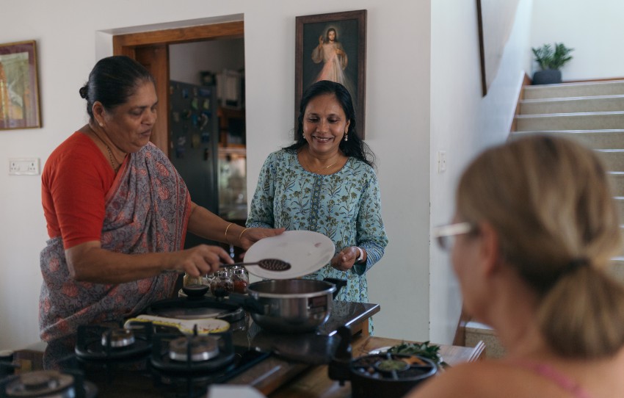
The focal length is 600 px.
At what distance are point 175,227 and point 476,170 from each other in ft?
3.89

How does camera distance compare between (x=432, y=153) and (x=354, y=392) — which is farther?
(x=432, y=153)

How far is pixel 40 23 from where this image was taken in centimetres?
335

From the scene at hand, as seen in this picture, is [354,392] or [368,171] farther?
[368,171]

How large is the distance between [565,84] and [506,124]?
1301 millimetres

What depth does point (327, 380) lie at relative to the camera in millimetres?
1244

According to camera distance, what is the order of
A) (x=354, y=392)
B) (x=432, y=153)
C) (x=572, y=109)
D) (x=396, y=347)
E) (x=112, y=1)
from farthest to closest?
(x=572, y=109)
(x=112, y=1)
(x=432, y=153)
(x=396, y=347)
(x=354, y=392)

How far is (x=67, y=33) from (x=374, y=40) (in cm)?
176

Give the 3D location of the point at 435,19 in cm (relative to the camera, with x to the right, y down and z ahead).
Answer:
(54, -78, 258)

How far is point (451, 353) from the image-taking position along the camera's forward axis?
4.75 feet

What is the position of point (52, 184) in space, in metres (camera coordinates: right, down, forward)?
(-0.64, -0.04, 1.47)

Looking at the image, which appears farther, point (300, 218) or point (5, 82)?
point (5, 82)

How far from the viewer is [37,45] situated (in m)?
3.35

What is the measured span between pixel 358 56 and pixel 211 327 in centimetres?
165

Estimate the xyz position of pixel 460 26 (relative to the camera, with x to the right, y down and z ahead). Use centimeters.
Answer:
(76, -88, 305)

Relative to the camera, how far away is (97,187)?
4.92ft

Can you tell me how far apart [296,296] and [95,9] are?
8.36 feet

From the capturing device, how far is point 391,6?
8.49 ft

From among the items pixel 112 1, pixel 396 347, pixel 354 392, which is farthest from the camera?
pixel 112 1

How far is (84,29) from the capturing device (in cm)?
324

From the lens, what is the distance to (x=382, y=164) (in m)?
2.65

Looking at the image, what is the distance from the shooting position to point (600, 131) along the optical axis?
4.48 metres

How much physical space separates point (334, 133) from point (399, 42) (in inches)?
29.4
